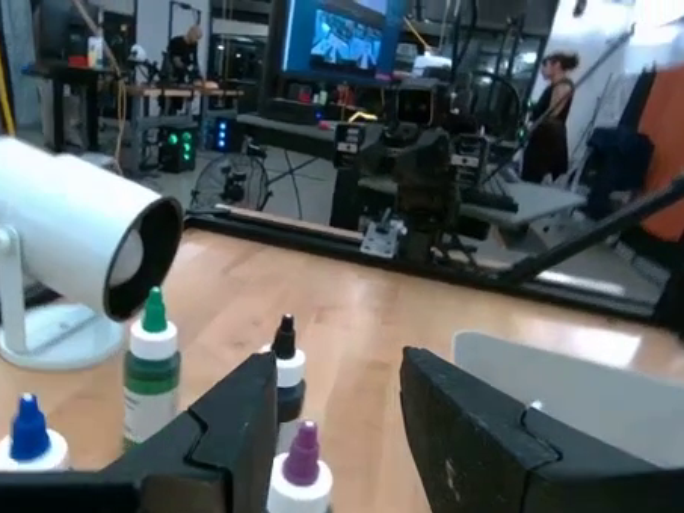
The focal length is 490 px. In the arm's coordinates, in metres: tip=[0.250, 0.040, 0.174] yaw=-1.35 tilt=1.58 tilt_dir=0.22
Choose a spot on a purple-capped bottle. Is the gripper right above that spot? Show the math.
Purple-capped bottle: at (299, 468)
Where the gripper would land: below the picture
Offset right in the picture ≈ 0.006 m
Offset up in the picture ≈ 0.057 m
Picture right, in the arm's axes = (cos(yaw), sin(yaw)) = (cos(-1.35), sin(-1.35)) = (0.219, -0.976)
Picture up, in the arm's axes = (-sin(yaw), cos(yaw)) = (0.976, 0.219)
Move = offset right * picture right + offset up * picture up = 0.006 * (0.219, -0.976) + 0.057 * (0.976, 0.219) = (0.057, 0.007) m
New position = tip + move = (0.250, 0.040) + (0.057, 0.007) = (0.307, 0.047) m
Length of the move = sqrt(0.057^2 + 0.007^2) = 0.057 m
Lined up (within 0.02 m)? 0.057 >= 0.02, so no
